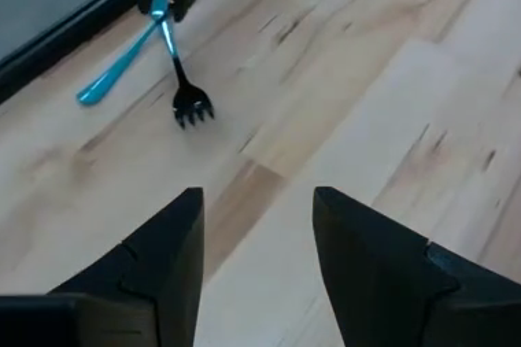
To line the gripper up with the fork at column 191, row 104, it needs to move 2.9 cm left.
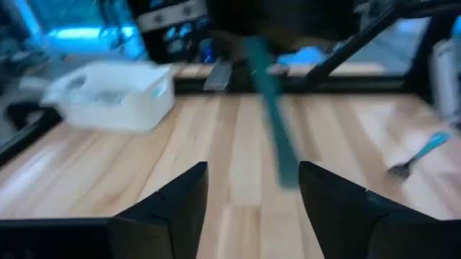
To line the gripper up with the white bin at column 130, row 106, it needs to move 18.2 cm left.
